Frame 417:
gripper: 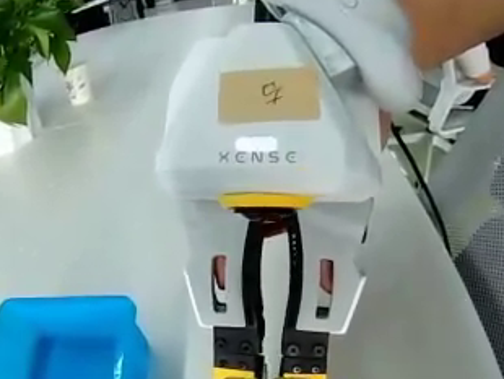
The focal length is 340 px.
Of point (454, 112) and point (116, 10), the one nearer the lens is point (454, 112).
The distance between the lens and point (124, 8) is one hundred ninety-seven centimetres.
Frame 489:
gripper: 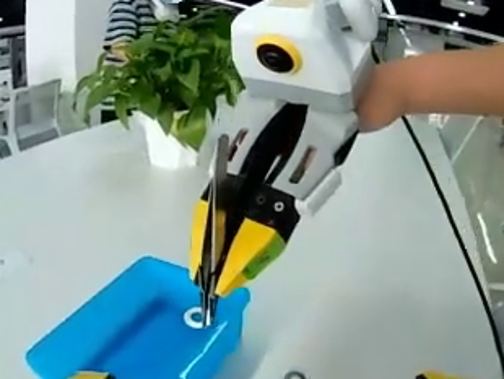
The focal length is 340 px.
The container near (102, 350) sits twenty-seven centimetres from the camera.
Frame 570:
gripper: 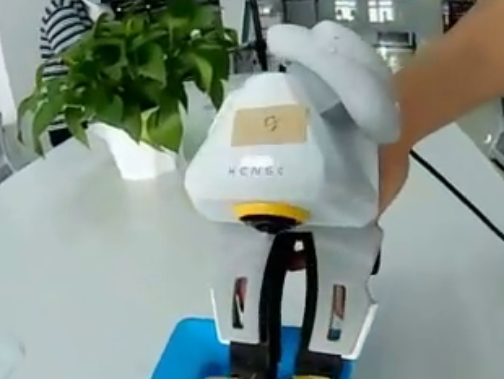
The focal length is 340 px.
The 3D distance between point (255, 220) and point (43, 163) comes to one hundred centimetres.
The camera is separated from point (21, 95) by two hundred forty centimetres.
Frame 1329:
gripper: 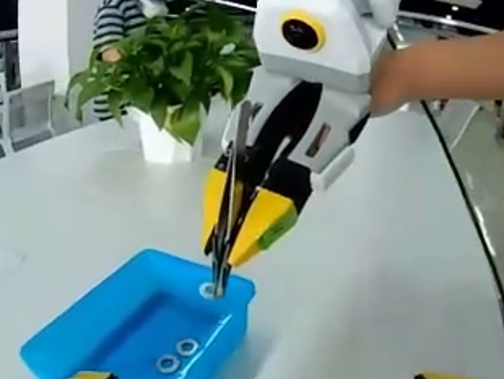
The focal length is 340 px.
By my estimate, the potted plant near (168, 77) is sixty centimetres from the camera.
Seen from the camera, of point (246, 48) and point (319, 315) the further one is point (246, 48).
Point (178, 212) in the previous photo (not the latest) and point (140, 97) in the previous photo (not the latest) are nineteen centimetres apart.
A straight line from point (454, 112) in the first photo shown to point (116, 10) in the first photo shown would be two hundred eleven centimetres long.
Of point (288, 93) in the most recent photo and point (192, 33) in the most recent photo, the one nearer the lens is point (288, 93) in the most recent photo.
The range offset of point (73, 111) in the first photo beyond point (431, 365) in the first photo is forty-one centimetres.
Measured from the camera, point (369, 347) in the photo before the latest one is twenty-four centimetres away.
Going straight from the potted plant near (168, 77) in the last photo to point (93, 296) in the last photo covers forty-six centimetres.
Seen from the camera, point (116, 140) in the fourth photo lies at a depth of ninety-three centimetres.
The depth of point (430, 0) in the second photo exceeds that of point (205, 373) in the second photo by four hundred fifty centimetres.
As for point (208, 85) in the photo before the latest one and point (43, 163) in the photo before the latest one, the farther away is point (43, 163) in the photo before the latest one.
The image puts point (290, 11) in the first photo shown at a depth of nine centimetres.
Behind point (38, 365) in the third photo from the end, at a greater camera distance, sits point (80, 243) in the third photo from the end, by twenty-five centimetres.
